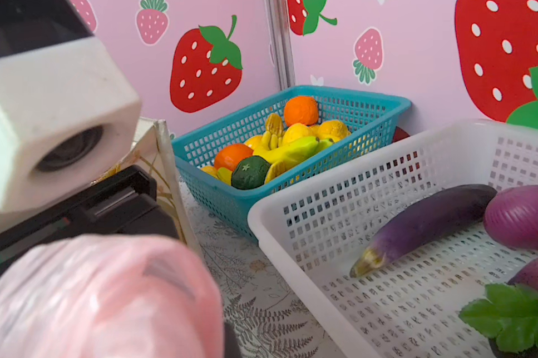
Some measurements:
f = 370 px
Q: Dragging the eggplant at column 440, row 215 to the right in the image: toward the centre or away from the centre?
A: away from the centre
Q: Does a rightward nudge carry the eggplant toward the centre or away from the centre of the image?
A: away from the centre
